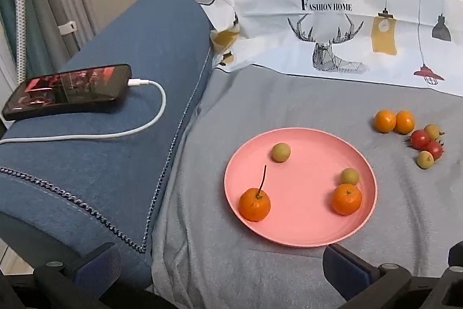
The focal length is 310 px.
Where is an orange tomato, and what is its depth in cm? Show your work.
Pixel: (347, 197)
Opposite edges: (342, 215), (350, 184)
Apparent size = √((350 − 342)² + (215 − 184)²) = 32 px
Real size ≈ 3.8 cm
Depth = focal length × real size ÷ apparent size = 310 × 3.8 ÷ 32 = 36.8 cm
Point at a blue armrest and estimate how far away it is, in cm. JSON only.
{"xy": [61, 200], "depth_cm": 24.5}
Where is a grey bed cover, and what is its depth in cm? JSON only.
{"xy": [233, 281], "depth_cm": 32.7}
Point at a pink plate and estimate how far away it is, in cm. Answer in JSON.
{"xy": [300, 184], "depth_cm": 40.8}
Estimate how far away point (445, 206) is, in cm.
35.0
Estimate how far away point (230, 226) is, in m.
0.371
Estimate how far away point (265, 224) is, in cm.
36.7
